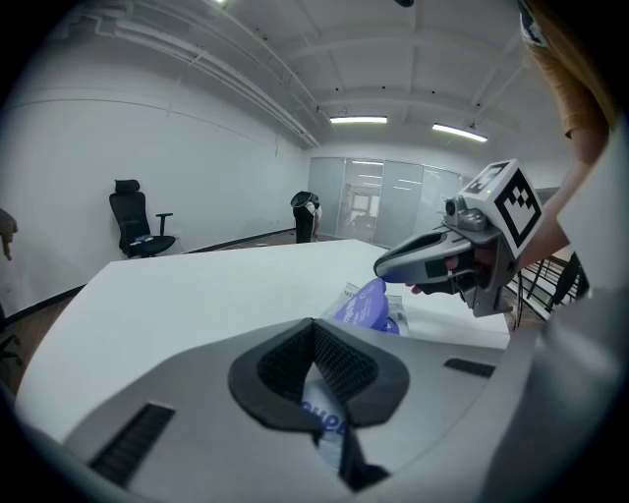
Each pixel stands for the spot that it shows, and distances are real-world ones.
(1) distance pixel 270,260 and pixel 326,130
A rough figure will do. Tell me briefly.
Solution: Looks like 4.9 m.
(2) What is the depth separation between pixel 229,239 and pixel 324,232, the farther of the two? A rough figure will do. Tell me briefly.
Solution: 2.0 m, approximately.
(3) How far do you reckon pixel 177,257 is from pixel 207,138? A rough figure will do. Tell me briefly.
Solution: The distance is about 2.5 m.
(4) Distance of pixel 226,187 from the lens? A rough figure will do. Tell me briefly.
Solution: Pixel 226,187 sits about 2.2 m away.
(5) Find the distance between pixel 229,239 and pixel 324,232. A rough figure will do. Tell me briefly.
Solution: 2.8 m or so.
